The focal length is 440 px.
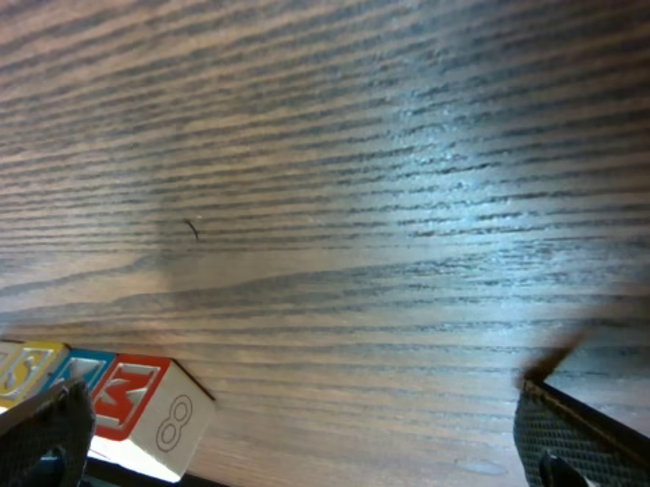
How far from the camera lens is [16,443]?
0.07m

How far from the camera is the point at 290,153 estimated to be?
0.235 feet

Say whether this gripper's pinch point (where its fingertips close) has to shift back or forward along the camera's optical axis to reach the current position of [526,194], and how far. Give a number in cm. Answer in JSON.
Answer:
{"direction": "back", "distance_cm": 3.0}

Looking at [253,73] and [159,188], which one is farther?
[159,188]

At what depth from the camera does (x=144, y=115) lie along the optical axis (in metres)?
0.07

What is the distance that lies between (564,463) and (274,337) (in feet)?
0.23

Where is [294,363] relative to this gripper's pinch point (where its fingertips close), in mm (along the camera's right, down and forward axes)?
(-3, -1, 29)

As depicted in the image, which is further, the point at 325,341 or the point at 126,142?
the point at 325,341

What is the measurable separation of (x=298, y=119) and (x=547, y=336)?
0.06 m

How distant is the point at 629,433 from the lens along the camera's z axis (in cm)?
7.1

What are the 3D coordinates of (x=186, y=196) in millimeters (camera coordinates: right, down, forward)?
(-28, -9, 87)

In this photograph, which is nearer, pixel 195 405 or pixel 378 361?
pixel 378 361

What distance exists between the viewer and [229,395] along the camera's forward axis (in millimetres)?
159

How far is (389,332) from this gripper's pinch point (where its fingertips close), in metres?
0.03

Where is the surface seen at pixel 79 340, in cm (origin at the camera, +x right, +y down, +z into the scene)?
(-9.7, 3.8, 16.7)

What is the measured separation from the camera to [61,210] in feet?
0.34

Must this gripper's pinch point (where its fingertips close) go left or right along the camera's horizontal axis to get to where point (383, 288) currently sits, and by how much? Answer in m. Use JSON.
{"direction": "right", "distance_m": 0.017}

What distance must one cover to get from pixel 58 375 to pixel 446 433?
0.14m

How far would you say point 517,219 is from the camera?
0.223ft

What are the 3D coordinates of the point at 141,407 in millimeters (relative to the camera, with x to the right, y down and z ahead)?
(-59, 53, 139)

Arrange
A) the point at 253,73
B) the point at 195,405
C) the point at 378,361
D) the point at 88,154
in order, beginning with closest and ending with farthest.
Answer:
the point at 253,73 → the point at 88,154 → the point at 378,361 → the point at 195,405

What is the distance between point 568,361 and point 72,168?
10.9 centimetres

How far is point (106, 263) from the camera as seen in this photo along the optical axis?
11.6 cm

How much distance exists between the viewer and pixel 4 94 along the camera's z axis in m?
0.08

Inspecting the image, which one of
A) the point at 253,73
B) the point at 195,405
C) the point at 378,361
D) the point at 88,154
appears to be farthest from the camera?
the point at 195,405

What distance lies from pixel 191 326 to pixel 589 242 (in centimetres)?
10.3
